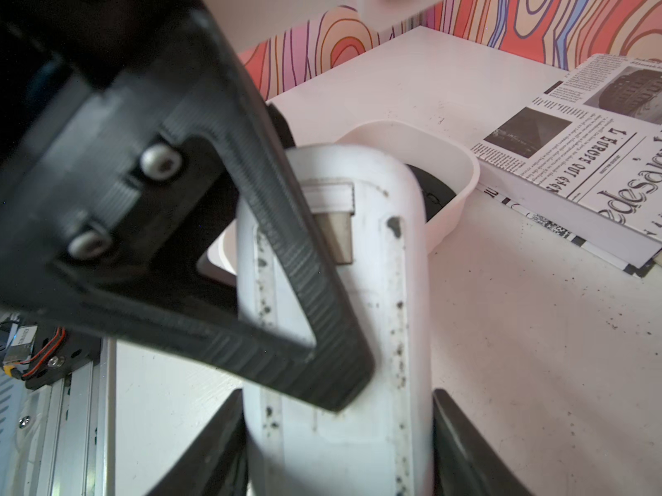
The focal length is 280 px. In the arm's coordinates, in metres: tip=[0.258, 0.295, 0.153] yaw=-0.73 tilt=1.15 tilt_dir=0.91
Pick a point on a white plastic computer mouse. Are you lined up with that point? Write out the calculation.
White plastic computer mouse: at (381, 299)
Going straight down, the gripper lands at: (346, 405)
Gap right in the picture: about 0.015 m
Gap up in the picture: about 0.015 m
Picture right, in the arm's axes = (cos(yaw), sin(yaw)) = (cos(-0.73), sin(-0.73)) = (0.745, -0.667)
Picture up, in the arm's axes = (-sin(yaw), cos(yaw)) = (0.667, 0.745)
Move = gap right * picture right + gap up * picture up = 0.015 * (0.745, -0.667) + 0.015 * (0.667, 0.745) = (0.021, 0.001) m
Target = tip + move = (0.258, 0.295) + (0.021, 0.001) = (0.279, 0.296) m
Distance to move = sqrt(0.021^2 + 0.001^2) = 0.021 m
Lined up (within 0.02 m)? 0.021 >= 0.02, so no
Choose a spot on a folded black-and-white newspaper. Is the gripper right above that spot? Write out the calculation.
Folded black-and-white newspaper: at (605, 141)
Going straight down, the gripper lands at: (346, 405)
Gap right in the picture: about 0.250 m
Gap up in the picture: about 0.238 m
Picture right, in the arm's axes = (cos(yaw), sin(yaw)) = (cos(-0.73), sin(-0.73)) = (0.745, -0.667)
Picture up, in the arm's axes = (-sin(yaw), cos(yaw)) = (0.667, 0.745)
Move = gap right * picture right + gap up * picture up = 0.250 * (0.745, -0.667) + 0.238 * (0.667, 0.745) = (0.345, 0.011) m
Target = tip + move = (0.258, 0.295) + (0.345, 0.011) = (0.603, 0.306) m
Distance to move = sqrt(0.345^2 + 0.011^2) = 0.345 m
Lined up (within 0.02 m)? 0.345 >= 0.02, so no
